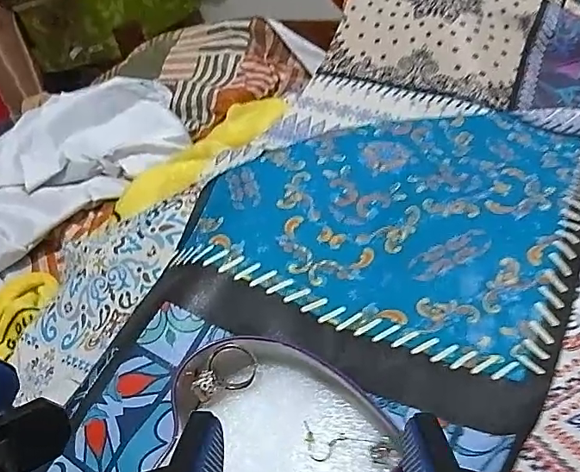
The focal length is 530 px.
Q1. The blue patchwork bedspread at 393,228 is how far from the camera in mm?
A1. About 300 mm.

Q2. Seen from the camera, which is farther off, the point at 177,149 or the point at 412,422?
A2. The point at 177,149.

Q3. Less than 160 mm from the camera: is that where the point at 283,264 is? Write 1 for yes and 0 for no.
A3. 0

